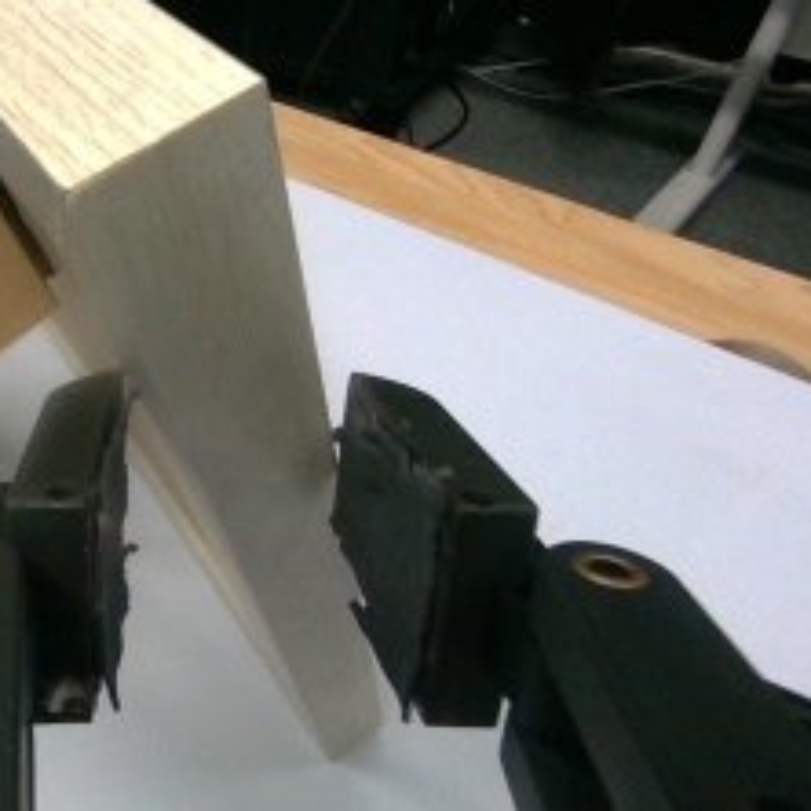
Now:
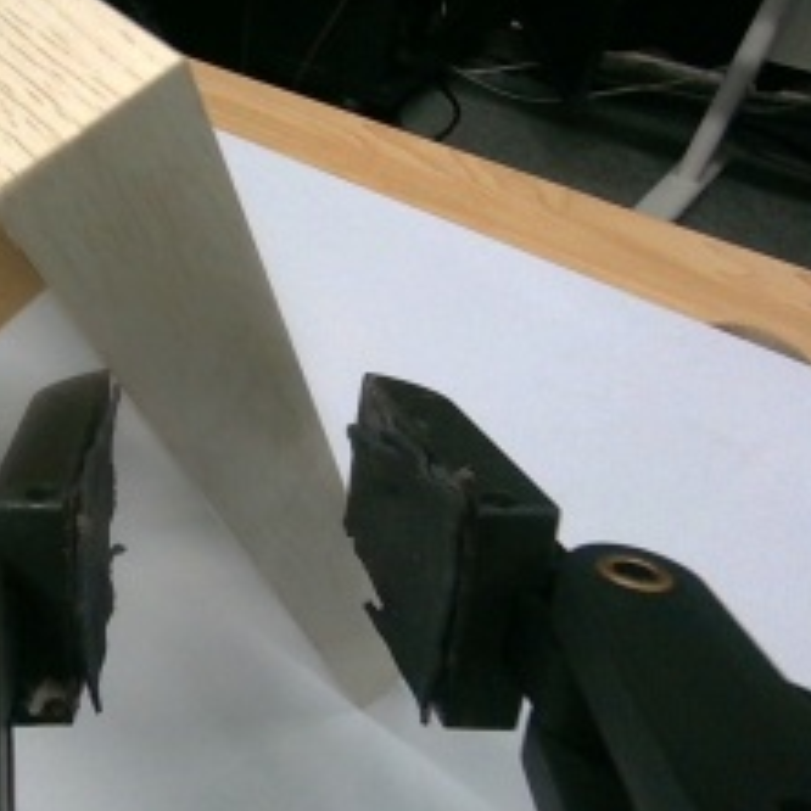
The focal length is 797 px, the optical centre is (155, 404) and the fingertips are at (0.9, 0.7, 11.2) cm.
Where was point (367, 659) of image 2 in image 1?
[343, 708]
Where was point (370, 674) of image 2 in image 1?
[345, 726]
